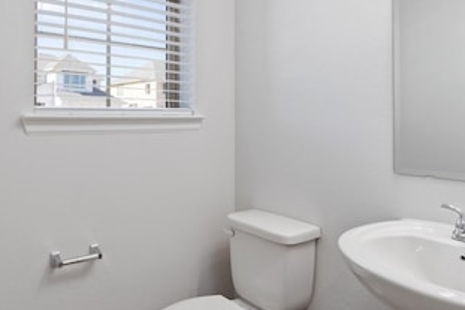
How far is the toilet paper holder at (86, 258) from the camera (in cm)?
145.1
